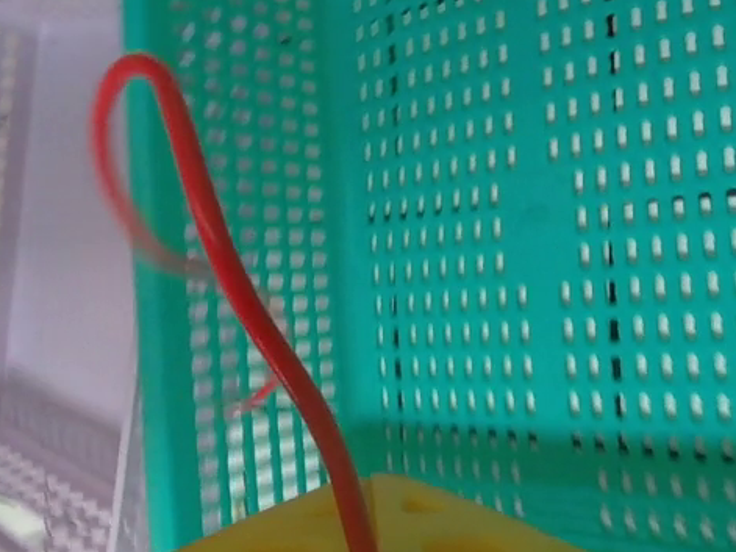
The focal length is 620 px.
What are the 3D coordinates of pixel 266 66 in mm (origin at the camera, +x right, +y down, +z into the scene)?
(-46, -96, 282)

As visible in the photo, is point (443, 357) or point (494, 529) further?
point (443, 357)

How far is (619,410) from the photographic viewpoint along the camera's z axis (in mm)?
247

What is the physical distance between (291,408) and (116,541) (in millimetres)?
108

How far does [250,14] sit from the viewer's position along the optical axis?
0.906 feet

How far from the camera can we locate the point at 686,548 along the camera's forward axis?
0.765ft

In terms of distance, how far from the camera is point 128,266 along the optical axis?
1.311ft

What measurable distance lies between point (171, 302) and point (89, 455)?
24.6 centimetres

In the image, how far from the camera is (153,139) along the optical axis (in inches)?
9.40

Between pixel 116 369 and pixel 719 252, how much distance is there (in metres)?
0.354

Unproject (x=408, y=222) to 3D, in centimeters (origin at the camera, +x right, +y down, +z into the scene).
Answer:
(1.9, -2.5, 29.3)

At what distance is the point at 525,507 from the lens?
0.265 meters

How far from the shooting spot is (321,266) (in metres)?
0.298

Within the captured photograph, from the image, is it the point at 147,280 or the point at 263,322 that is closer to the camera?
the point at 263,322

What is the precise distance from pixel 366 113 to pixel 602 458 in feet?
0.620

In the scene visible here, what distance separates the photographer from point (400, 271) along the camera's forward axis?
295 mm

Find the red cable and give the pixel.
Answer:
(233, 290)
